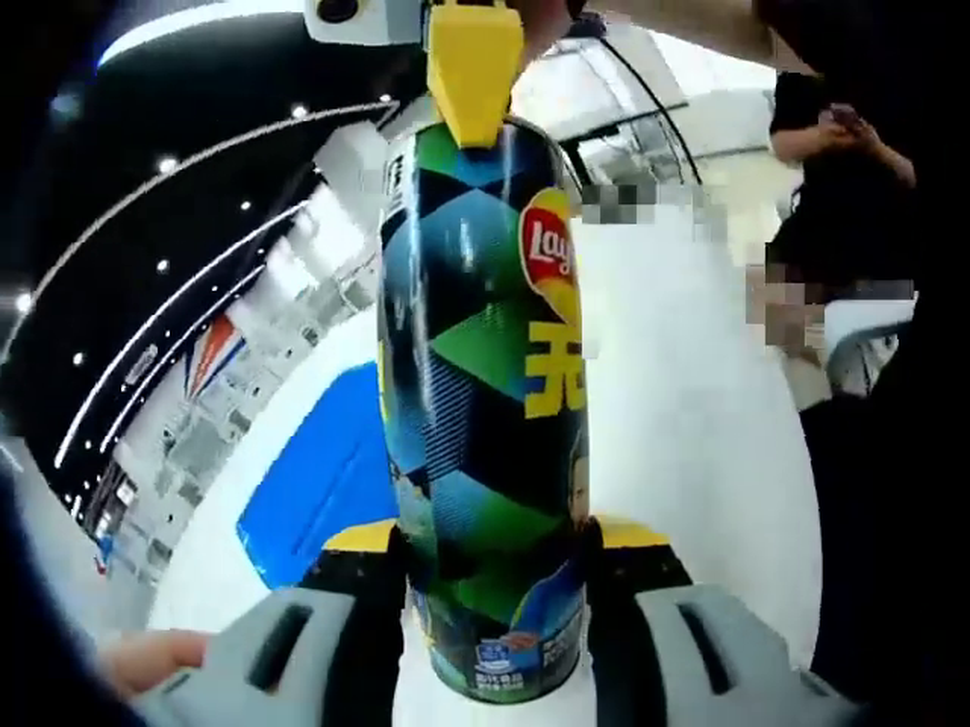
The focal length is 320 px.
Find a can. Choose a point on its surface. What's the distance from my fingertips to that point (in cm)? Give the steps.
Where the fingertips would meet: pixel (490, 492), depth ≈ 12.4 cm
Can: pixel (482, 371), depth ≈ 7.0 cm
Forward = object depth - fingertip depth = 7.0 - 12.4 = -5.4 cm
Right of the fingertips ≈ -0.1 cm
Down from the fingertips ≈ -5.0 cm
Distance = √(forward² + right² + down²) = √((-5.4)² + (-0.1)² + (-5.0)²) = 7.4 cm
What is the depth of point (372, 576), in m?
0.065
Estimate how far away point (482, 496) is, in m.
0.069
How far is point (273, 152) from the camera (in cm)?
250.0
